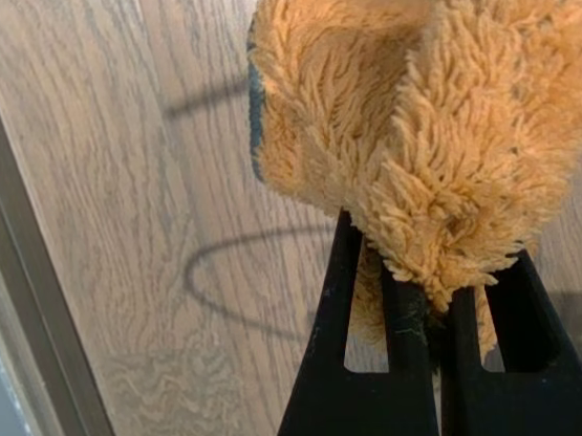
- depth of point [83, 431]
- Looks like 62.1cm.
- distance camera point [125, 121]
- Somewhere near 52.0cm.
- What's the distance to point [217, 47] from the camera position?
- Close to 48.8cm.
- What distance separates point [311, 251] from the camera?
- About 55.4cm from the camera.
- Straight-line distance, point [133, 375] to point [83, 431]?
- They're about 6.1cm apart.
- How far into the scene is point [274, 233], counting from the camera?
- Close to 55.0cm.
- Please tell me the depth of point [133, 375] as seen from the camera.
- Estimated at 63.2cm.
